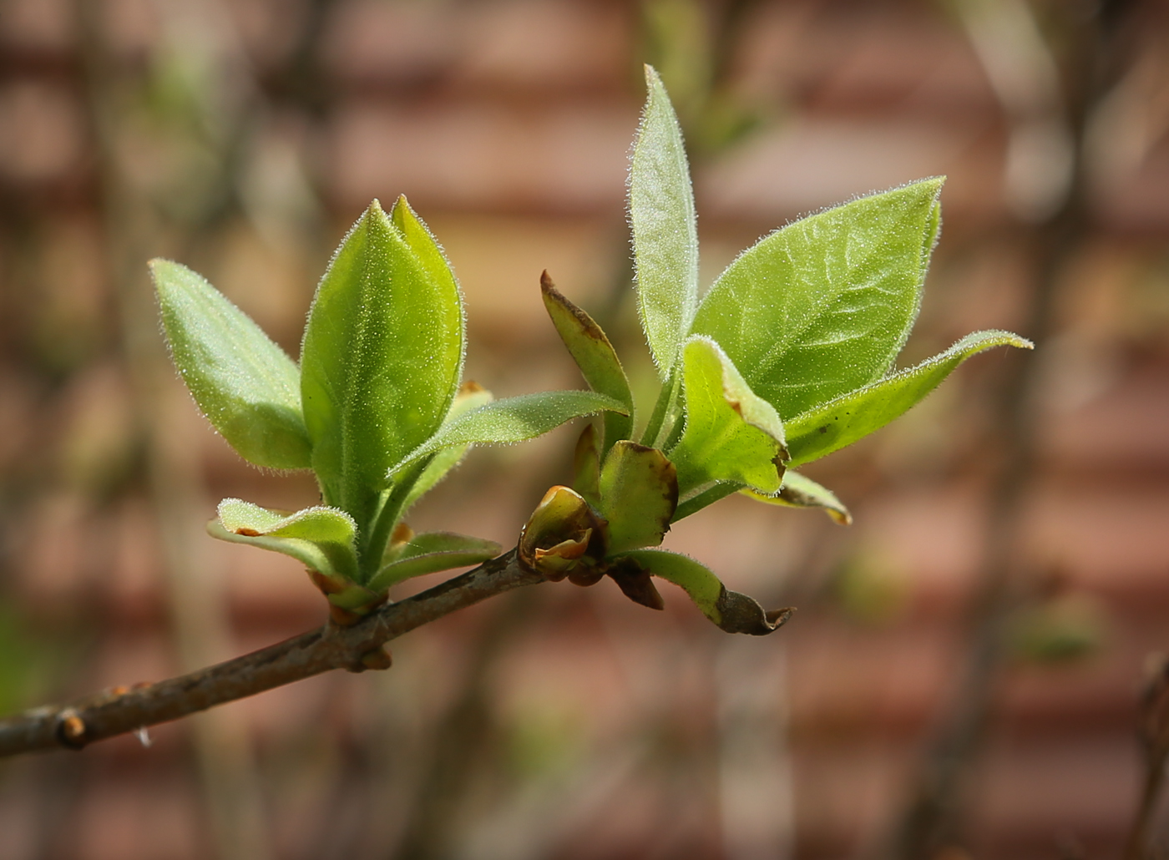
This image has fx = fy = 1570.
[request] Can you tell how far the small green leaflet near [380, 353] is from the camera? [centimeters] Roughly is fine. Number only.
[reply] 14
[request] What's the overall length of the small green leaflet near [380, 353]? [centimeters] Roughly is fine. Number only.
[reply] 3
